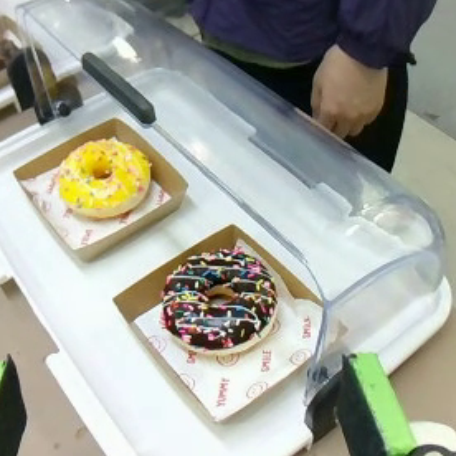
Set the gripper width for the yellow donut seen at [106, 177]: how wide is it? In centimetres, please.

9.2cm

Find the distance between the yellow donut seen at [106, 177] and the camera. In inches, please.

23.8in

